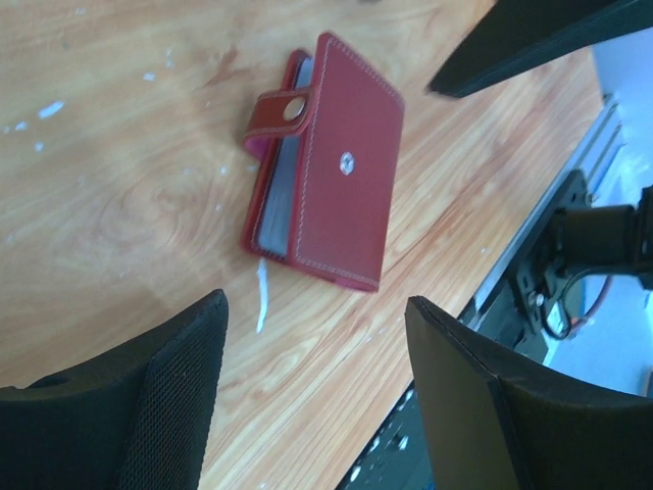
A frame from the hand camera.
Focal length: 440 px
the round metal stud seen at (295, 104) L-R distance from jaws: 1 centimeter to the left
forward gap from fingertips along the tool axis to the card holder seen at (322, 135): 7 centimeters
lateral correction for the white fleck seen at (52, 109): Left
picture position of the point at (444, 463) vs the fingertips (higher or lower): Lower
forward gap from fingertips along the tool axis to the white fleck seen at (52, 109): 5 centimeters
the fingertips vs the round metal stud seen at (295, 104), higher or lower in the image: Lower
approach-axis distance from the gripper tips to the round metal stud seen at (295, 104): 8 centimeters
